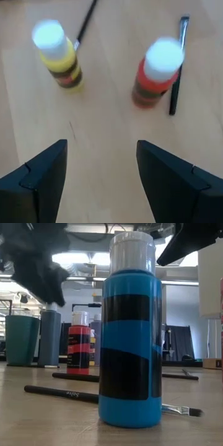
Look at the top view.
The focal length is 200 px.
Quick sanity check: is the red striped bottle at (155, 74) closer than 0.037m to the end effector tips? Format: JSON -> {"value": false}
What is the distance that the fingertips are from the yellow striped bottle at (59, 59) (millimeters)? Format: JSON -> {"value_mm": 102}
